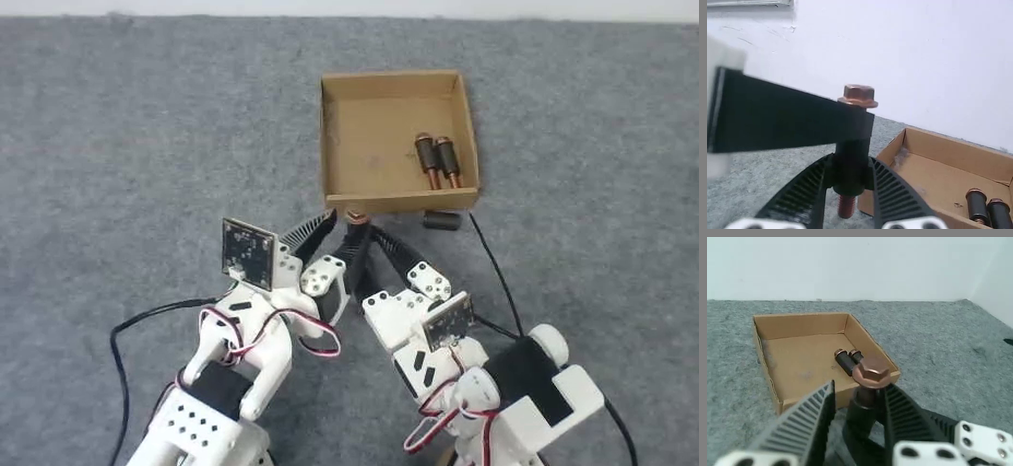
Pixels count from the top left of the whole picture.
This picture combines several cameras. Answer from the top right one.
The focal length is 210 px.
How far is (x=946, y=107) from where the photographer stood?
1.432 ft

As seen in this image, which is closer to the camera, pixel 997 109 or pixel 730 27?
pixel 997 109

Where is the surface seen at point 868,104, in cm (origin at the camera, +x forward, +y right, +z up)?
(11.7, 0.2, 0.6)

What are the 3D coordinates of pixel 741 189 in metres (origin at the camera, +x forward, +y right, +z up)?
(0.244, -0.139, -0.085)

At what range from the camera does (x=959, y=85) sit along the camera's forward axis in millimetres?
417

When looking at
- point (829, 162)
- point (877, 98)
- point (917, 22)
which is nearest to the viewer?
point (829, 162)

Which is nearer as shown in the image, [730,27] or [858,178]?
[858,178]

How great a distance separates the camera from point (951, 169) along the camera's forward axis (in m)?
0.327

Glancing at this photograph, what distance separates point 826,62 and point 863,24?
0.428 ft

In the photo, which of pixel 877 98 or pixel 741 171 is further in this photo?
pixel 877 98

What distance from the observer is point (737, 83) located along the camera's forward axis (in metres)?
0.057

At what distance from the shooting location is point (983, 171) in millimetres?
315

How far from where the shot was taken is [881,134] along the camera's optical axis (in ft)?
1.382

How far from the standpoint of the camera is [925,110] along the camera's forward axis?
1.496 ft

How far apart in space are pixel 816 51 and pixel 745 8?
27.5 centimetres

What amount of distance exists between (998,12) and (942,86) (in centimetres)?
15.3

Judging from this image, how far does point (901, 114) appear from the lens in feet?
1.578

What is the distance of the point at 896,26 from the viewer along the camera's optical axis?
44.3 centimetres

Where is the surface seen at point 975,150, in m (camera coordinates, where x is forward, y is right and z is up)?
(0.313, 0.161, -0.052)

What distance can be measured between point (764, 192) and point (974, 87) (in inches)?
15.15

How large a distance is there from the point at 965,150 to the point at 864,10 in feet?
1.135

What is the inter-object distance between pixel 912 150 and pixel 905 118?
132mm

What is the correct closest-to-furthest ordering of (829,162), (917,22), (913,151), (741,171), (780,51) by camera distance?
(829,162), (741,171), (913,151), (917,22), (780,51)
